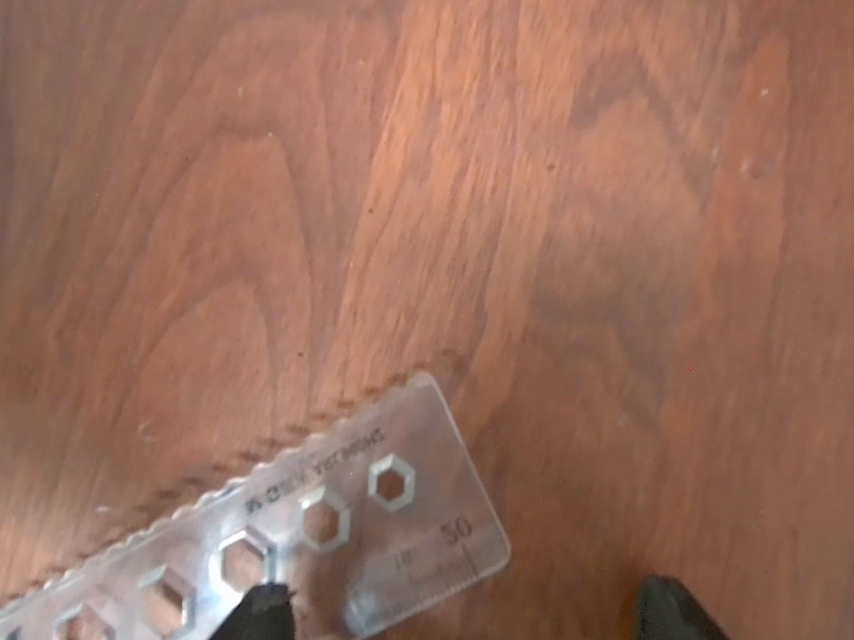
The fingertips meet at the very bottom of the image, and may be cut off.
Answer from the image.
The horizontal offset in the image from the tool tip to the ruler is 2.0 centimeters left.
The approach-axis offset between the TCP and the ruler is 1.2 centimeters.
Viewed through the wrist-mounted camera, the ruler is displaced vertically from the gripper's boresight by 0.7 centimeters up.
